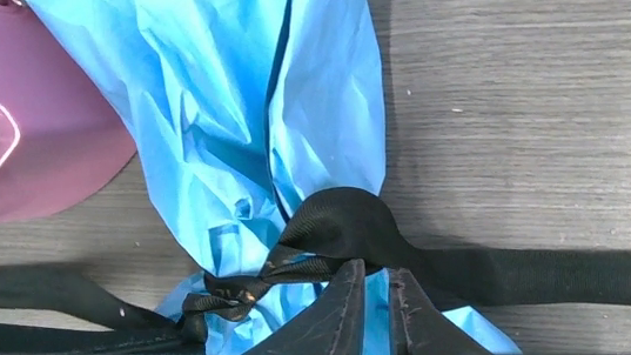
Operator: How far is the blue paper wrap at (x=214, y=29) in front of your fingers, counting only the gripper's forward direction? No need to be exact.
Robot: Approx. 0.05 m.
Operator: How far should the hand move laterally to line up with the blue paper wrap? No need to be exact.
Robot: 0.05 m to the left.
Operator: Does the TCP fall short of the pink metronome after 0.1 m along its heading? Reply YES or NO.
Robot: NO.
